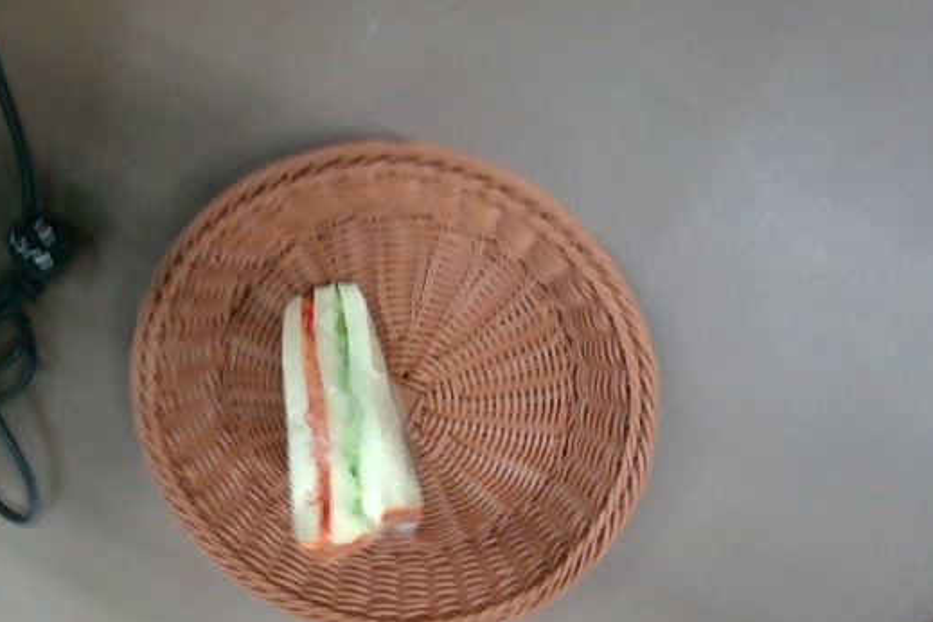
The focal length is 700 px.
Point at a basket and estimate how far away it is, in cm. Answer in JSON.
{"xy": [563, 274], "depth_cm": 36.6}
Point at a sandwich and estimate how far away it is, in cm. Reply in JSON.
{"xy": [344, 423], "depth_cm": 35.4}
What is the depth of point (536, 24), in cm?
35.9
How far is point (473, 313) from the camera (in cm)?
40.1
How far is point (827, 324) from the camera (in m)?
0.391
